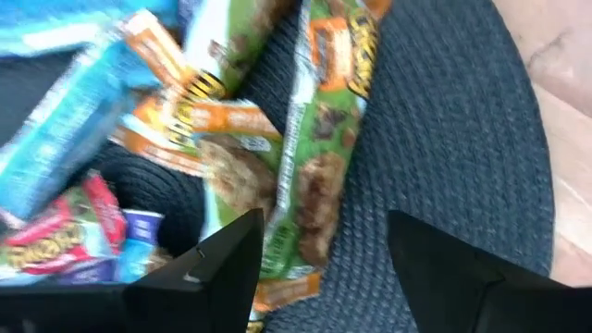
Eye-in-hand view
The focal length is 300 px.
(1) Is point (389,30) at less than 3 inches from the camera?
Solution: nope
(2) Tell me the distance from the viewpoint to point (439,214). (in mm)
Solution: I'd estimate 123 millimetres.
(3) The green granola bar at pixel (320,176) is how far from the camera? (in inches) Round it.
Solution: It's 4 inches away.
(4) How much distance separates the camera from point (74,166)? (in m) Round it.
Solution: The camera is 0.14 metres from point (74,166).
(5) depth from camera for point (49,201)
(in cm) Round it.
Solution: Roughly 14 centimetres.
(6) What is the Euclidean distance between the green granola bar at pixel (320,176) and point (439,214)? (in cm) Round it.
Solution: They're about 6 centimetres apart.
